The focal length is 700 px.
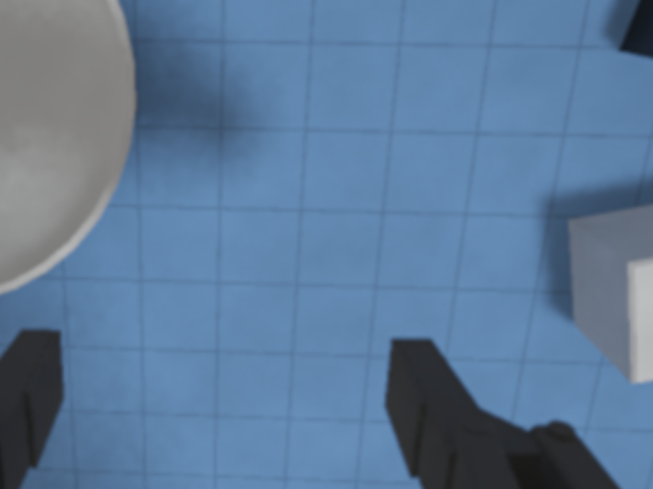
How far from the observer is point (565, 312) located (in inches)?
12.59

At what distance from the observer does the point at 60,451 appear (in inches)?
12.46

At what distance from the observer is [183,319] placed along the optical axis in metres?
0.30

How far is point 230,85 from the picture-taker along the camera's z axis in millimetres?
267

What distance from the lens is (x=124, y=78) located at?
22.5 cm

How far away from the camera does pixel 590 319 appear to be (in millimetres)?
303
